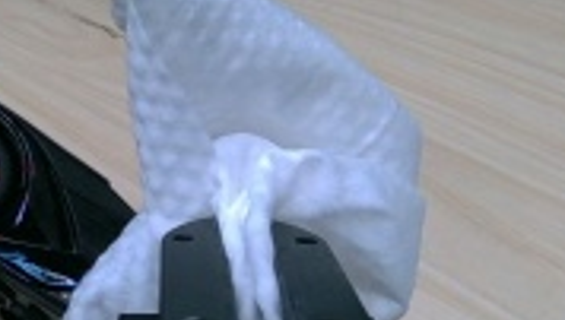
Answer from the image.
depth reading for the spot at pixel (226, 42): 11.7 centimeters
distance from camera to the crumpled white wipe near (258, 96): 12.0 centimeters
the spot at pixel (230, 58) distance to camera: 11.7 centimeters
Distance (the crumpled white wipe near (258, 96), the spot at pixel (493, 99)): 22.4 centimeters
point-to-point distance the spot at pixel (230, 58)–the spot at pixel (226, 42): 0.3 centimeters
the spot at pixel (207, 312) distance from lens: 7.6 centimeters
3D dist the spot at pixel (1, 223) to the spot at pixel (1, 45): 28.1 centimeters
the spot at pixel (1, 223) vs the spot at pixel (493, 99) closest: the spot at pixel (1, 223)
